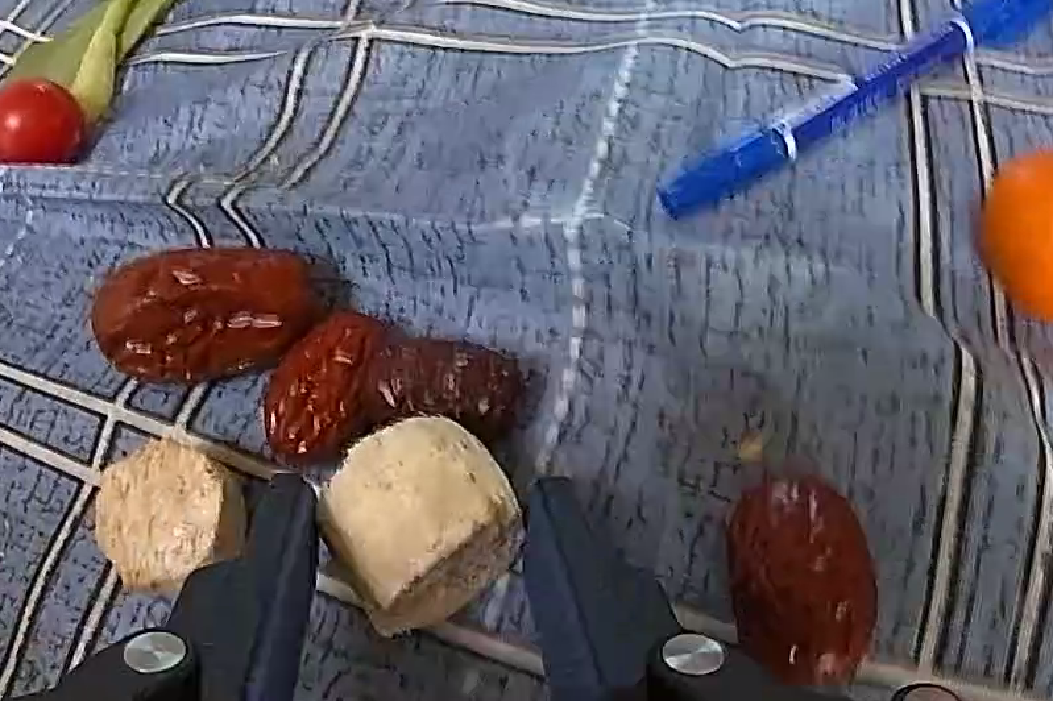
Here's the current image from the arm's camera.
(1) Seen from the camera, which is farther off, the beige cylindrical chunk @ x=421, y=517 or the tomato @ x=32, y=117?
Solution: That's the tomato.
(2) What gripper opening do I need for the beige cylindrical chunk @ x=421, y=517? (in centimeters)
Solution: About 2.6 cm across.
(3) If I'm looking through this camera, how far away is the blue pen @ x=999, y=17? (in centimeters)
Solution: About 15.2 cm from the camera.
